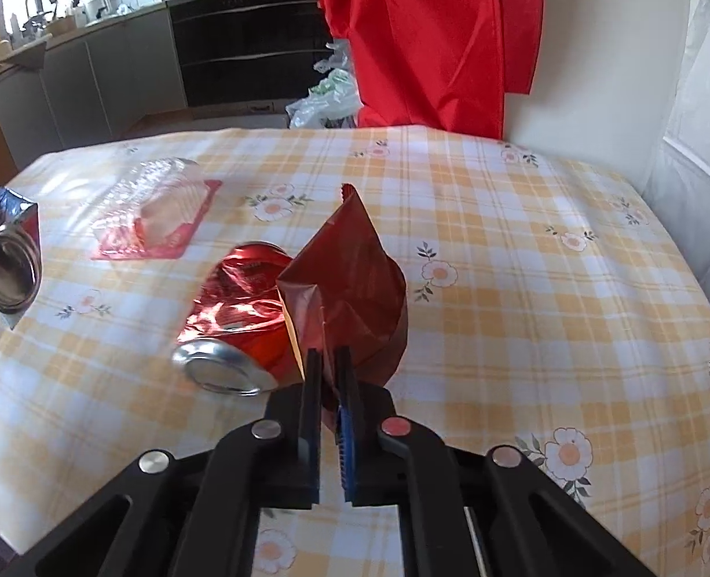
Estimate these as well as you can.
Prompt: What's the spatial distance between the spot at (267,28) and the spot at (288,252)?
(1) 5921 mm
(2) 3222 mm
(3) 1754 mm
(4) 954 mm
Response: 3

Prompt: If I'm looking through this camera, how far away is the spot at (374,55)?
(1) 398 mm
(2) 252 mm
Response: 1

Prompt: Tell me the distance from the camera to the spot at (230,225).
(1) 154 mm
(2) 336 mm
Response: 2

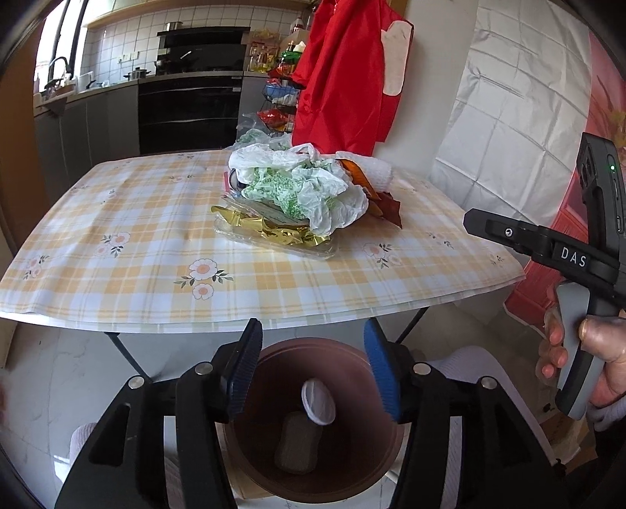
Prompt: What's the spatial distance between the spot at (184,291) and the spot at (144,365)?
(1) 355 mm
(2) 573 mm
(3) 927 mm
Response: 2

Prompt: If I'm looking through this camera, how far away is the spot at (144,365)?
(1) 392 mm
(2) 573 mm
Response: 2

Prompt: Tell me the distance from the camera to the spot at (461,282).
(1) 573 mm
(2) 378 mm
Response: 2

